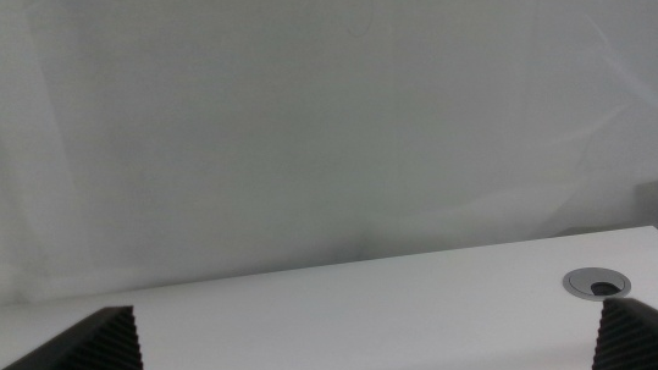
The camera depth at the spot at pixel 227,271 is 24.3 inches.
The distance between the camera and the spot at pixel 184,302 comes out to 22.7 inches.
The range from the camera to the spot at pixel 211,199 is 23.1 inches.
